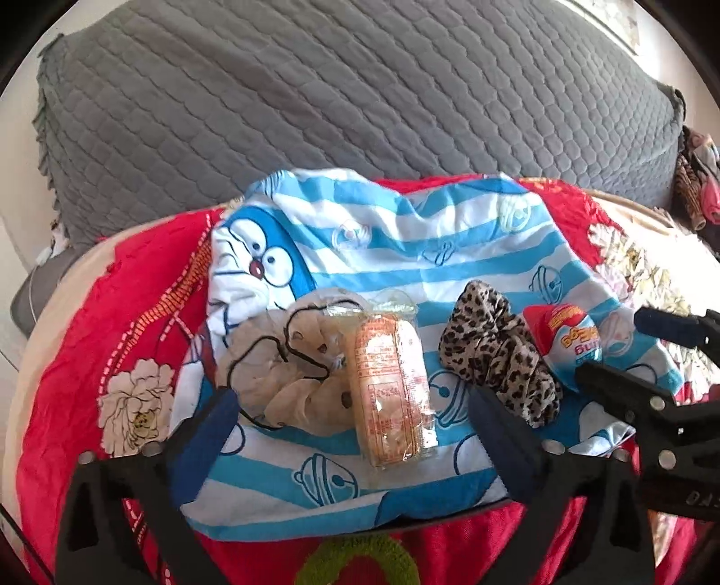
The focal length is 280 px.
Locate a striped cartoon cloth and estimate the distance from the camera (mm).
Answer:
[396,252], 240 mm

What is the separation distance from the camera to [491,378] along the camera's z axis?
141mm

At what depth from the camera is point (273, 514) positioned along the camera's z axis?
0.094 metres

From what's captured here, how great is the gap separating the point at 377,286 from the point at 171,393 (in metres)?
0.190

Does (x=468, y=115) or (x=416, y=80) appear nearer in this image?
(x=416, y=80)

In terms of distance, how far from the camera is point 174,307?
22.5 centimetres

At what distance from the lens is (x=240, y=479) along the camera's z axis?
104 millimetres

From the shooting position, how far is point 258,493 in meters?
0.101

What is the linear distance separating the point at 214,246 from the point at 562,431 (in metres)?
0.283

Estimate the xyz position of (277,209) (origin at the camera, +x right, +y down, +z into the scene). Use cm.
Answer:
(-6.3, -7.9, 20.6)

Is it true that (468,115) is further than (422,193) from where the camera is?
Yes

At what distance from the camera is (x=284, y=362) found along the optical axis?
149 mm

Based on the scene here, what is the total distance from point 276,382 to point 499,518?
0.154 m

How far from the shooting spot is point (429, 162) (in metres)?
0.436

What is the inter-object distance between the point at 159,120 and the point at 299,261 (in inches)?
16.03

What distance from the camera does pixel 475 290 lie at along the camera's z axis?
0.565 ft

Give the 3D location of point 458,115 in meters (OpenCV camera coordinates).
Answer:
(0.184, -0.346, 0.385)

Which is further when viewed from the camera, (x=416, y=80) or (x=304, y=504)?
(x=416, y=80)

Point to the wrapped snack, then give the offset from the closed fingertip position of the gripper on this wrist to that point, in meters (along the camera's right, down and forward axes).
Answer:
(391, 386), offset (0.017, 0.003, -0.001)
